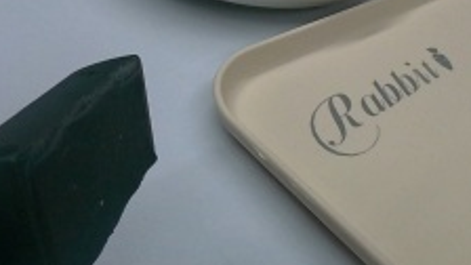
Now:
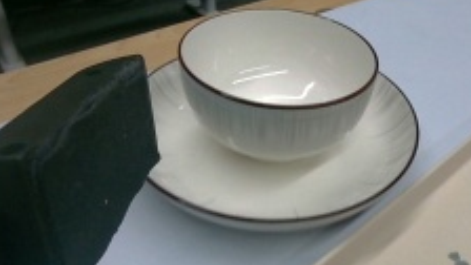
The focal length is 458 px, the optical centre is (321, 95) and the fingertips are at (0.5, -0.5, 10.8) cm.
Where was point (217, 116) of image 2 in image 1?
out of view
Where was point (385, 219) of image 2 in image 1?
[368, 14]
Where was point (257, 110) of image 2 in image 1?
out of view
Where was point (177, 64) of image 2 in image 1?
out of view
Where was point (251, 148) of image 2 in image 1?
out of view
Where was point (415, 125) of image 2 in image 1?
out of view
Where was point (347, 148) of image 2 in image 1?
out of view
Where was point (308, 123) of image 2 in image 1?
out of view
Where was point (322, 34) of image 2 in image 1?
out of view
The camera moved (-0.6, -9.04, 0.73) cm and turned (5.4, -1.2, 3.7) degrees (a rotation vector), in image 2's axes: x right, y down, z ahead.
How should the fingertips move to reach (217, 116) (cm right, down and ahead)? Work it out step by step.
Match in image 1: out of view, so can't triangulate
Depth by eye ~ 23.3 cm
Right of the camera = (x - centre x) * depth / focal length = (217 - 321) * 23.3 / 458 = -5.3 cm
Down from the camera = (y - centre y) * depth / focal length = (116 - 95) * 23.3 / 458 = 1.1 cm
Offset = (right, down, depth) - fingertips = (-5.3, 1.1, 23.3) - (0.5, -0.5, 10.8) = (-5.8, 1.6, 12.5) cm
If I closed now, would that point be between the fingertips? no
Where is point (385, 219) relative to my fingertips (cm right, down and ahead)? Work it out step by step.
Match in image 1: (368, 14)
Lens distortion: small
Without the rotation = (368, 14) rotated by (-5.4, 1.2, -3.7) degrees = (373, 55)
Parallax in y = 55 - 219 = -164 px
Pixels from centre = 55 - 95 = -40 px
Depth = (focal length * move down - pixels from centre * move ahead) / parallax = (458 * (-9.04) - (-40) * 0.73) / (-164) = (-4140.32 - (-29.2)) / (-164) = -4111.12 / (-164) = 25.1 cm
Right of the camera = (x - centre x) * depth / focal length = (385 - 321) * 25.1 / 458 = 3.5 cm
Down from the camera = (y - centre y) * depth / focal length = (219 - 95) * 25.1 / 458 = 6.8 cm
Offset = (right, down, depth) - fingertips = (3.5, 6.8, 25.1) - (0.5, -0.5, 10.8) = (3.0, 7.3, 14.3) cm
If I closed now, would that point be between the fingertips? no
